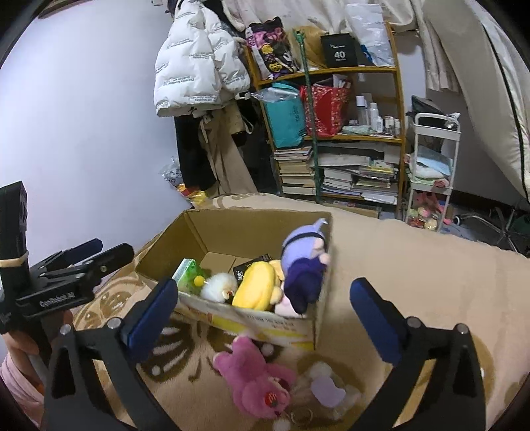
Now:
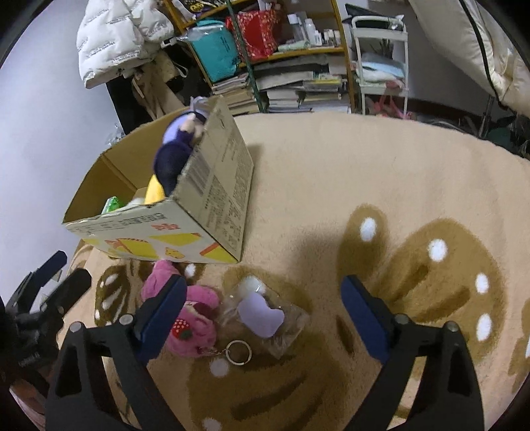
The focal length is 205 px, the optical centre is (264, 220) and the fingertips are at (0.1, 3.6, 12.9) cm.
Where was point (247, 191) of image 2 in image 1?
[327, 294]
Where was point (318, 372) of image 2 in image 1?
out of view
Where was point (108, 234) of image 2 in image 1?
[205, 310]
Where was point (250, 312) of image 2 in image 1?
[320, 389]
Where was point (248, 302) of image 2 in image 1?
[320, 381]
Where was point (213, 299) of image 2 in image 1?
[290, 377]
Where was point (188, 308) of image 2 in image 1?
[275, 383]
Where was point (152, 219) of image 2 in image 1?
[278, 323]
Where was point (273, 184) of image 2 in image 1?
[347, 290]
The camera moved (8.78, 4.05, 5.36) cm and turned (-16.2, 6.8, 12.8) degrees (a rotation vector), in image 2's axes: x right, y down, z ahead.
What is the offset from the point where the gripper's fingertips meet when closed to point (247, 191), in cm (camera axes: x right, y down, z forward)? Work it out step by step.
Same point in image 1: (327, 294)
Lens distortion: too large to triangulate
Estimated depth ≈ 23.7 cm
Right of the camera = (x − centre x) × depth ÷ focal length = (247 − 264) × 23.7 ÷ 205 = -2.0 cm
Down from the camera = (y − centre y) × depth ÷ focal length = (191 − 220) × 23.7 ÷ 205 = -3.4 cm
Offset = (right, down, depth) − fingertips = (-2.0, -3.4, 23.7) − (0.1, 3.6, 12.9) = (-2.1, -7.0, 10.8) cm
If I closed now, would that point be between the fingertips? no
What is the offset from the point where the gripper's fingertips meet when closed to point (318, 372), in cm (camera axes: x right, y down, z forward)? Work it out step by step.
Same point in image 1: out of view, so can't triangulate
Estimated depth ≈ 12.8 cm
Right of the camera ≈ 4.4 cm
Down from the camera ≈ 12.4 cm
Offset = (right, down, depth) − fingertips = (4.4, 12.4, 12.8) − (0.1, 3.6, 12.9) = (4.3, 8.8, -0.1) cm
If I closed now, would that point be between the fingertips? no
